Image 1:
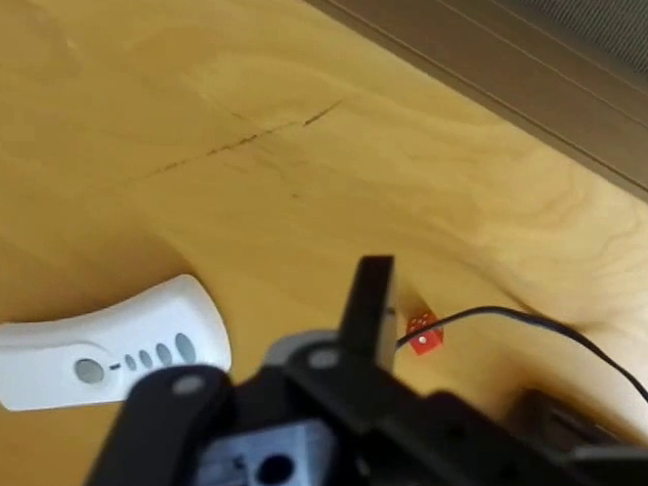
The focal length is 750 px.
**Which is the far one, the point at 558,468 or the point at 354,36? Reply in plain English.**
Farther: the point at 354,36

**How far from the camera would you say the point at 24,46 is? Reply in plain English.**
38.5 cm.

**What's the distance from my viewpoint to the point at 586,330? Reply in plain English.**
38.8 cm or so.

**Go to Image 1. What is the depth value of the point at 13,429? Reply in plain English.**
Somewhere near 49.0 cm.

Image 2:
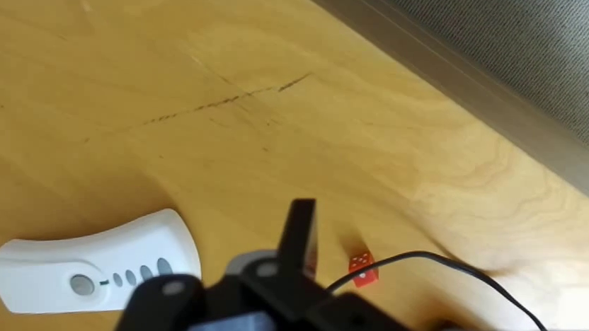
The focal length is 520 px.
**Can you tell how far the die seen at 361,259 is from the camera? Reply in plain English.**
Close to 33.6 cm.

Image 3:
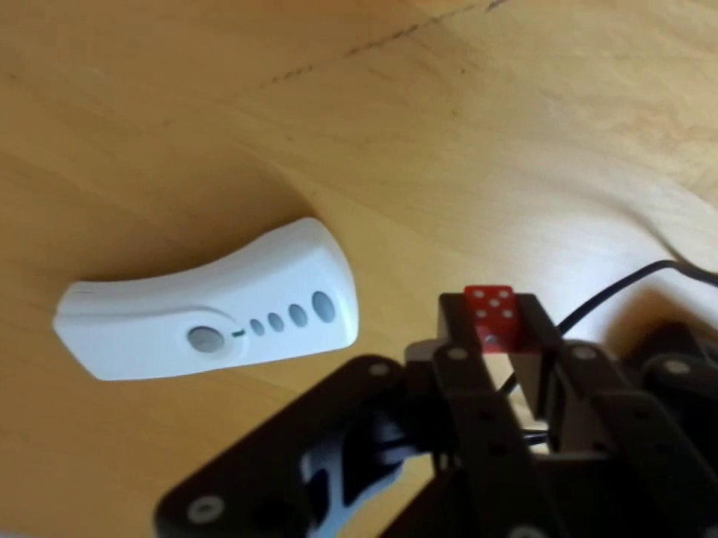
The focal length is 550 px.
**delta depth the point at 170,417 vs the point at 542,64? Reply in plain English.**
That's about 11.7 cm.

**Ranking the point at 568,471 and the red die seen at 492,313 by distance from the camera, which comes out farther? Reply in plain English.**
The farther one is the red die seen at 492,313.

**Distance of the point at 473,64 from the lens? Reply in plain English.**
20.3 cm, roughly.

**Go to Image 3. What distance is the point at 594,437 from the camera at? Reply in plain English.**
9.7 cm.

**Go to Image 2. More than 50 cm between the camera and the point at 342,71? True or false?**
False.

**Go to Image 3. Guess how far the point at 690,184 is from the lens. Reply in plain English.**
Around 23.6 cm.

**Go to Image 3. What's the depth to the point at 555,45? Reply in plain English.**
Roughly 20.0 cm from the viewpoint.

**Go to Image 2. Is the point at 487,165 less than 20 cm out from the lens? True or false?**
False.

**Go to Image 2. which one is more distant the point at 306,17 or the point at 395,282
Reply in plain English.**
The farther one is the point at 395,282.

